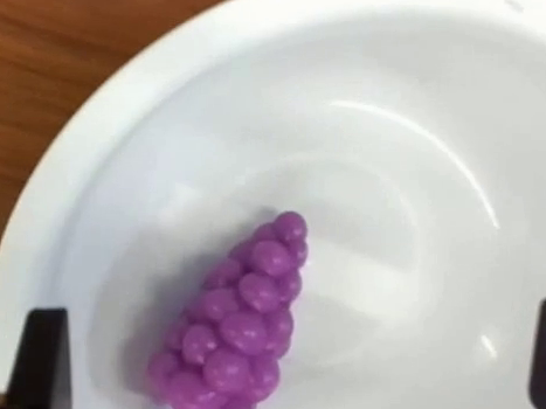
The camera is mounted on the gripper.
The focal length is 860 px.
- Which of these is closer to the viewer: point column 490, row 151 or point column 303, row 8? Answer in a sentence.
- Between point column 490, row 151 and point column 303, row 8, the one that comes first in depth is point column 303, row 8.
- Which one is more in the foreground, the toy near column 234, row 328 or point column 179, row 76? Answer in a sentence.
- Between the toy near column 234, row 328 and point column 179, row 76, the lens is nearest to point column 179, row 76.
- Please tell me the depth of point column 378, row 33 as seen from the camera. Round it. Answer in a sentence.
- Measured from the camera, point column 378, row 33 is 24 centimetres away.
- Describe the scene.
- A shiny purple bunch of toy grapes lies in a round white dish. The dish sits on a brown wooden surface. Dark gripper tips show at the left and right edges of the view.
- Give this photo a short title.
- Purple toy grapes in a white bowl
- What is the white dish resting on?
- The white dish is resting on a brown wooden surface.
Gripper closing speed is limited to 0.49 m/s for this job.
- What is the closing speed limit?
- 0.49 m/s
